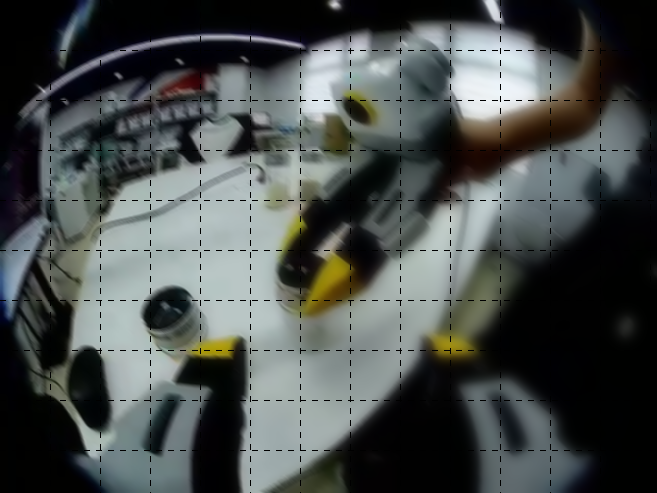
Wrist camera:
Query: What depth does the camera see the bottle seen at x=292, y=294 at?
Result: 14.6 centimeters.
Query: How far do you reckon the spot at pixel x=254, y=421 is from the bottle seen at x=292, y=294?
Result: 11.5 centimeters.
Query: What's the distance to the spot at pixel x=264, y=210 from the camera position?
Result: 44.9 centimeters.
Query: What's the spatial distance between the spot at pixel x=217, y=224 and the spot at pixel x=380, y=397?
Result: 39.6 centimeters.
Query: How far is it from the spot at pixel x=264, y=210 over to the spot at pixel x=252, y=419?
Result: 40.0 centimeters.
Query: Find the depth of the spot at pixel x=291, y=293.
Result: 14.6 centimeters.
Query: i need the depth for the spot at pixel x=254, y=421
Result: 12.0 centimeters.
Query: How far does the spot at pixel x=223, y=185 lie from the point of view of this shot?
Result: 58.9 centimeters.
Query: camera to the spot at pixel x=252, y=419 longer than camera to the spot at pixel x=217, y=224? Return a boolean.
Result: False
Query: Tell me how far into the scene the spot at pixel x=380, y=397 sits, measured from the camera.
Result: 15.2 centimeters.
